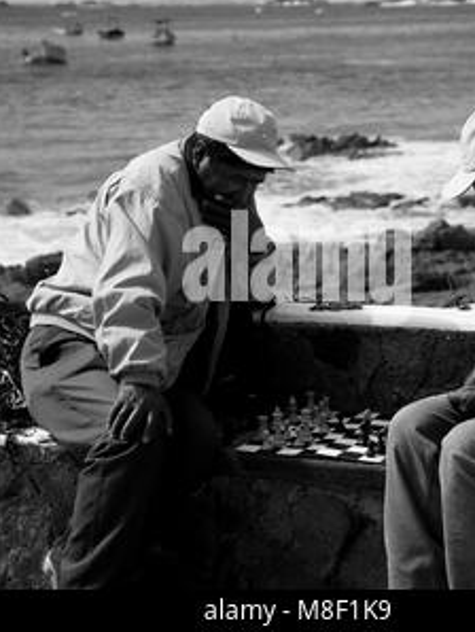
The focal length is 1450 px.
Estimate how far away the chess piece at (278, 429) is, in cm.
457.4
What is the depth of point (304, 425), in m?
4.561
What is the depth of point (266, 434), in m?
4.555
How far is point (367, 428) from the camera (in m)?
4.623
